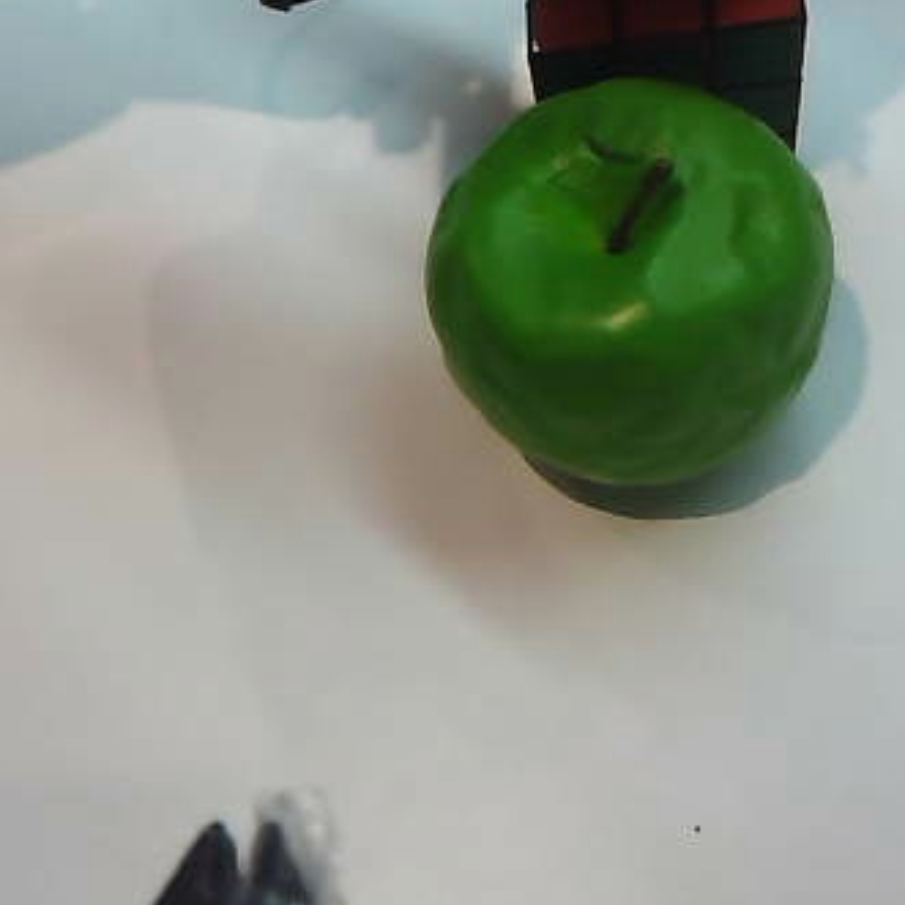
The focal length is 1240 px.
### What is the projected distance from the fingertips to the apple at (632, 258) along the approach direction in mm?
142

### left or right of the jaws: the apple at (632, 258)
right

